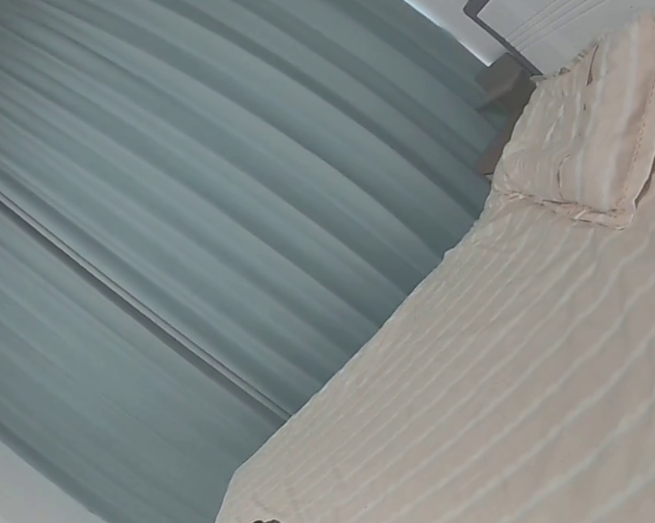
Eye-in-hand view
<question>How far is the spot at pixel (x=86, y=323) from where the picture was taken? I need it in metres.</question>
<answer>Estimated at 1.89 metres.</answer>
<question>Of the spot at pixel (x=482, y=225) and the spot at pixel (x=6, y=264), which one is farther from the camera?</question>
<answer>Looks like the spot at pixel (x=6, y=264).</answer>
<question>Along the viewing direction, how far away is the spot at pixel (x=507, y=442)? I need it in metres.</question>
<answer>That's 0.60 metres.</answer>
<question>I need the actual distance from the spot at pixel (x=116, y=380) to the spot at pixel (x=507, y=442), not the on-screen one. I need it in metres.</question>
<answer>Somewhere around 1.96 metres.</answer>
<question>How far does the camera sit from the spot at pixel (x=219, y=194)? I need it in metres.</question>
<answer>About 1.74 metres.</answer>
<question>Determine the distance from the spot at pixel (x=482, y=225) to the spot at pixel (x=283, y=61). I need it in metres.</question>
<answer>Looks like 0.98 metres.</answer>
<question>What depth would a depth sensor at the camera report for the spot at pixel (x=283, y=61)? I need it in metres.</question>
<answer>Around 1.63 metres.</answer>
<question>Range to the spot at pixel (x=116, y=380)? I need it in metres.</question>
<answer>Its depth is about 1.95 metres.</answer>
